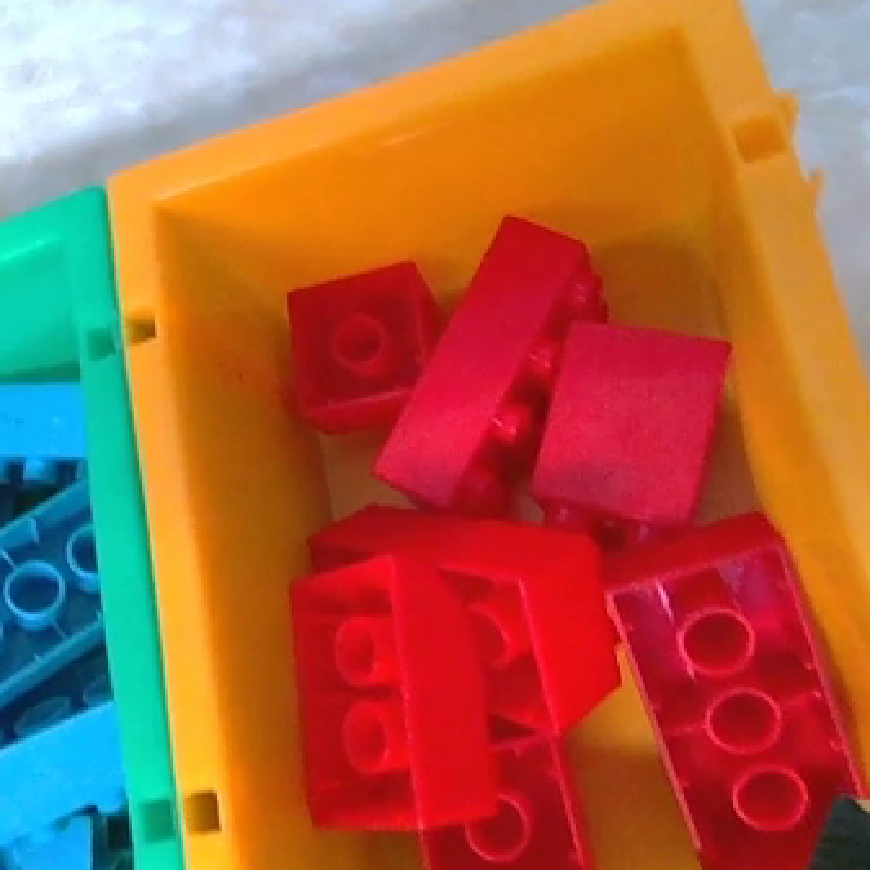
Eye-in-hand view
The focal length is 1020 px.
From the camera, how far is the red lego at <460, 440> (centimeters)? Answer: 21.3
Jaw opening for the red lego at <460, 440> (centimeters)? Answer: 2.5
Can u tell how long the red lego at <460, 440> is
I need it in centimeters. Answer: 6.4
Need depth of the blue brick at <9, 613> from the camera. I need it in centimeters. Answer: 22.9
